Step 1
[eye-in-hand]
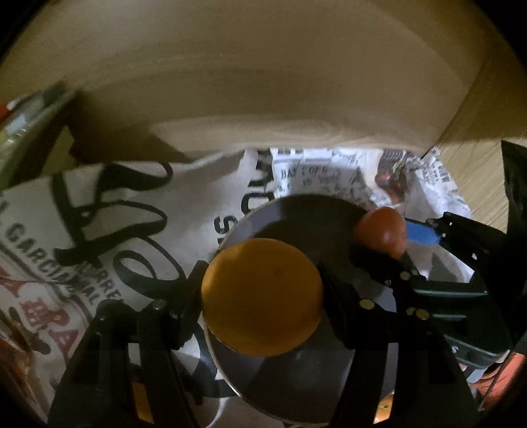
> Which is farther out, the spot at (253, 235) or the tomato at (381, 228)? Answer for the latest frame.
the spot at (253, 235)
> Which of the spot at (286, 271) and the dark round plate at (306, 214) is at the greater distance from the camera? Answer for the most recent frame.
the dark round plate at (306, 214)
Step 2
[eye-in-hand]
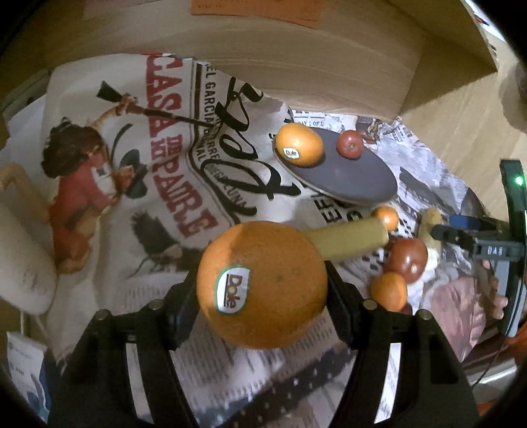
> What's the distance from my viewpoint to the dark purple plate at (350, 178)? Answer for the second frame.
266 mm
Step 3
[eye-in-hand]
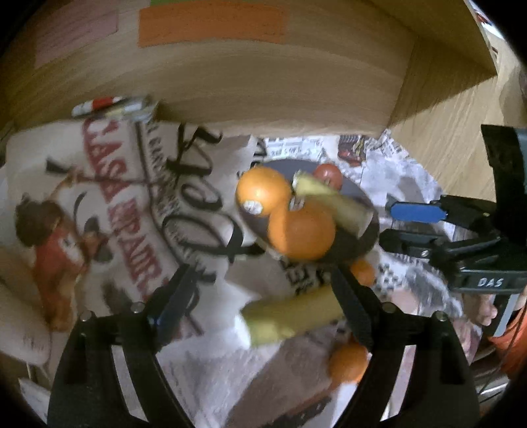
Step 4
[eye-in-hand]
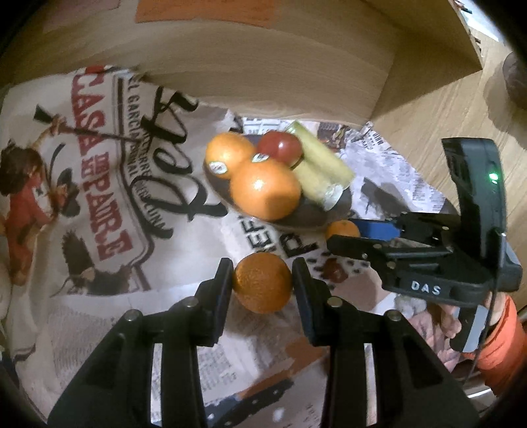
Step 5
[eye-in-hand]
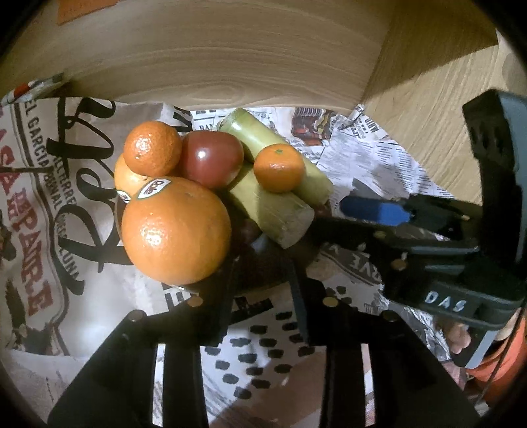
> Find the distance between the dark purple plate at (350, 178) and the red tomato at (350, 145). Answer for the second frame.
58 mm
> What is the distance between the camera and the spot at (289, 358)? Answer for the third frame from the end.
144 mm
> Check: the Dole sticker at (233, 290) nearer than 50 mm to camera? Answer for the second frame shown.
no
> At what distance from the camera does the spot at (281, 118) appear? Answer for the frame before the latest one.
364 mm
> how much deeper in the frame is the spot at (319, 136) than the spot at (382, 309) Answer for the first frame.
134 mm
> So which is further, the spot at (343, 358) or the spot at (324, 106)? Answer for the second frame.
the spot at (324, 106)
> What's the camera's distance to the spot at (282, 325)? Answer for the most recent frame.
125 mm
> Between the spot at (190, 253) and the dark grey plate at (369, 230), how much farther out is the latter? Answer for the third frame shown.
32 mm
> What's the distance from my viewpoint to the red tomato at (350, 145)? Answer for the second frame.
279 mm
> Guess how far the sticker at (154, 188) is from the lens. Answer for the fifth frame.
93 mm
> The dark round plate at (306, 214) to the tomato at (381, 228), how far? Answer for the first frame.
71 mm
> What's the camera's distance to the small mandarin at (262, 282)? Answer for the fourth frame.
102 mm
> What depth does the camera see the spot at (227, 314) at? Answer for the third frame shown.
169 mm
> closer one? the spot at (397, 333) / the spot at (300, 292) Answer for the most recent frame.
the spot at (397, 333)
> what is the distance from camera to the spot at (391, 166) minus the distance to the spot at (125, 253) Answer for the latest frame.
185 mm
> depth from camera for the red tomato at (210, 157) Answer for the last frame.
119 mm
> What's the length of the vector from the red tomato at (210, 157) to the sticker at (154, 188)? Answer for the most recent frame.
42 mm
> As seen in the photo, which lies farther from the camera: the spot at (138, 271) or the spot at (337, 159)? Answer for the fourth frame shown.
the spot at (337, 159)
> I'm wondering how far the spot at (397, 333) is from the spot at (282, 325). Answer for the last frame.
87 mm
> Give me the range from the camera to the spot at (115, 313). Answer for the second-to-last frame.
112 mm
